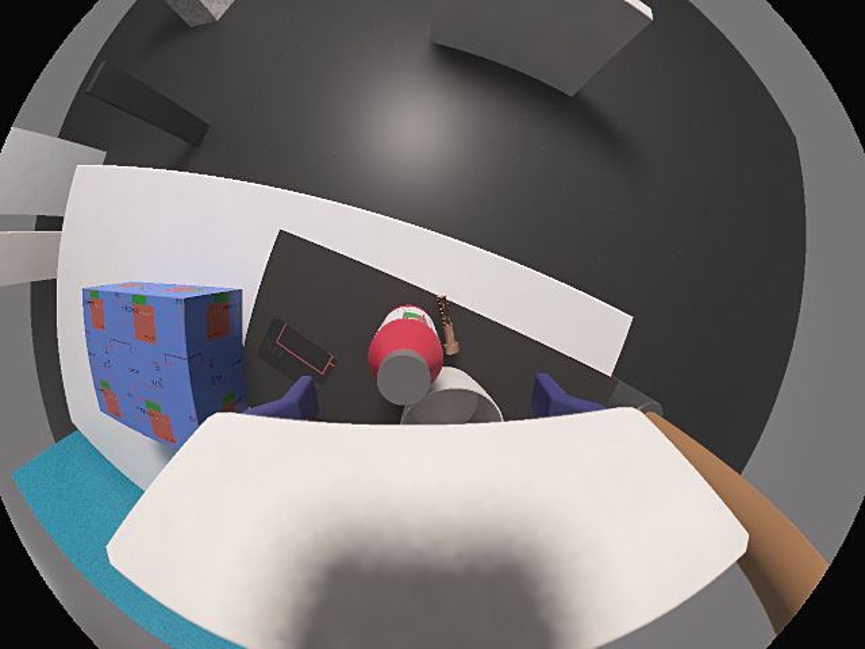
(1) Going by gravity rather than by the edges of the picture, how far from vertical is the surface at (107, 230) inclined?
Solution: 90 degrees
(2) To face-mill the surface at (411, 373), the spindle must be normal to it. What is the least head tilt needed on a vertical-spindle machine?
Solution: 0 degrees
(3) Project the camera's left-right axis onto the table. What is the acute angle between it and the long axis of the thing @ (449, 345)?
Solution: 79 degrees
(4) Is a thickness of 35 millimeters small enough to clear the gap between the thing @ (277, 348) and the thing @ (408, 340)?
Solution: yep
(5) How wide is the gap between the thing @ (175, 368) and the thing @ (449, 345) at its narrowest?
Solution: 216 millimeters
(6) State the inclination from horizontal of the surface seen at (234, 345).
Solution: 90 degrees
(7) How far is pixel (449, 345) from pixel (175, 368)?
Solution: 269 millimeters
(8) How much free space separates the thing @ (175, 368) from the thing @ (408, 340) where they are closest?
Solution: 165 millimeters
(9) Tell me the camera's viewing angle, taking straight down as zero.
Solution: 11 degrees
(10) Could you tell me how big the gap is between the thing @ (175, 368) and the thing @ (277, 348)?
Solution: 20 millimeters
